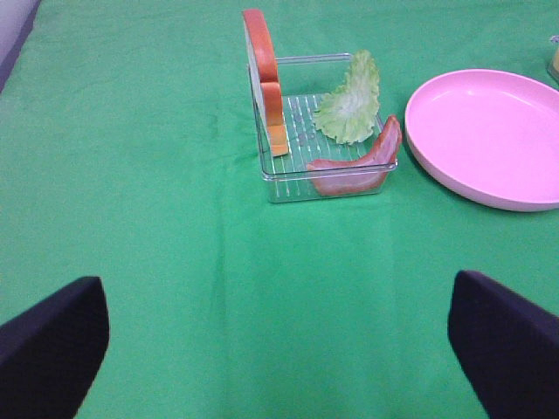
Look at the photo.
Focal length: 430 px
Input: find the forward offset of the lettuce located at <346, 113> from the fingertips along the gripper's axis
Report lengths in mm. A rough figure will do. Leave out the unit.
Output: 413
Input: For the next grasp on the lettuce located at <346, 113>, shift left or shift right?
Output: right
